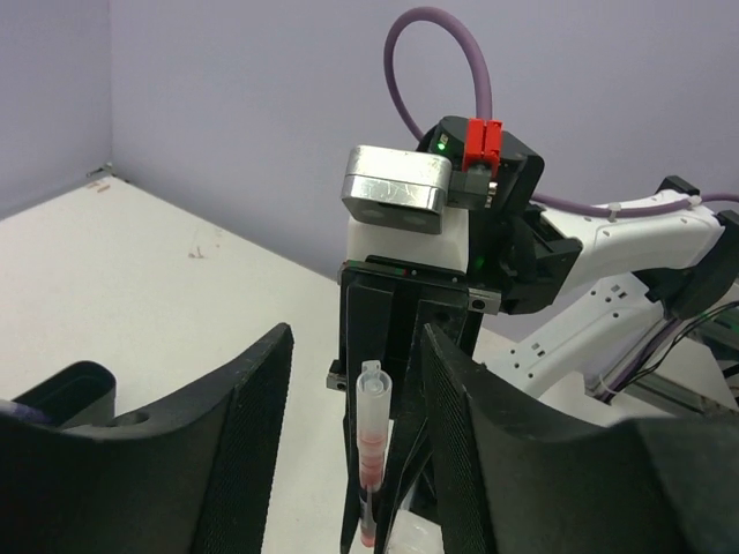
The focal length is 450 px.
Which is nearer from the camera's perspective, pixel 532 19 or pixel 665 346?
pixel 532 19

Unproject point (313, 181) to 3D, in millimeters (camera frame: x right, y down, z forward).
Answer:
(-111, -173, 789)

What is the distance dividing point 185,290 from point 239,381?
25.46 inches

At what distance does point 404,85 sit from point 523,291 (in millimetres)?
468

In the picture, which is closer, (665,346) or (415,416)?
(415,416)

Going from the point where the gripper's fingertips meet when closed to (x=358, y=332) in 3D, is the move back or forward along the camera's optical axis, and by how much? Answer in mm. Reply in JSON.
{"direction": "forward", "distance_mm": 61}

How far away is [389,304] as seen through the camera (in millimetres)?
202

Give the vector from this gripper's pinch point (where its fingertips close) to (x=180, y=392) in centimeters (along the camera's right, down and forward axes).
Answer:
(-3.0, -0.2, -6.1)

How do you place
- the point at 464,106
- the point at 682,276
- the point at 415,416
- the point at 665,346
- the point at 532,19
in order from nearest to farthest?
1. the point at 415,416
2. the point at 682,276
3. the point at 532,19
4. the point at 464,106
5. the point at 665,346

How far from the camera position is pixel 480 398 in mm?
87

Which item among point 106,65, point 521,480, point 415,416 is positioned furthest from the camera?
point 106,65

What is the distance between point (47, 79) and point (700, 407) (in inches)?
51.20

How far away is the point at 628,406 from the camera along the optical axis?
808mm

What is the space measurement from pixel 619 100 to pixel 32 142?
2.904 feet

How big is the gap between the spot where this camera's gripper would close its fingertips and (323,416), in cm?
47.8

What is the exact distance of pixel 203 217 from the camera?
89.6cm

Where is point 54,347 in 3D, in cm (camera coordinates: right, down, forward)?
(-39.3, 8.3, 54.4)

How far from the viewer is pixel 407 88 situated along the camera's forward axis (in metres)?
0.666

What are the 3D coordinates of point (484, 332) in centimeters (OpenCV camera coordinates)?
(19.9, 9.7, 83.1)

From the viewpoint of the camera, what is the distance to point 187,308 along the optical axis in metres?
0.662

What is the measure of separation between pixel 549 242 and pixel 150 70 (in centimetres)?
76.4

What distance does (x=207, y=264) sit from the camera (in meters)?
0.747

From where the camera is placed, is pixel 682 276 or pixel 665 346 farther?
pixel 665 346

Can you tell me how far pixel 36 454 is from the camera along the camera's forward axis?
0.117ft

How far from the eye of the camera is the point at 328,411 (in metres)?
0.603

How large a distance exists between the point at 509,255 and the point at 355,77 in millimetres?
492

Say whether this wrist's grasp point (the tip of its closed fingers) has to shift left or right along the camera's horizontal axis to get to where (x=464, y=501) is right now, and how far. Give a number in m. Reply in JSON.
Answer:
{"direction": "right", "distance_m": 0.020}
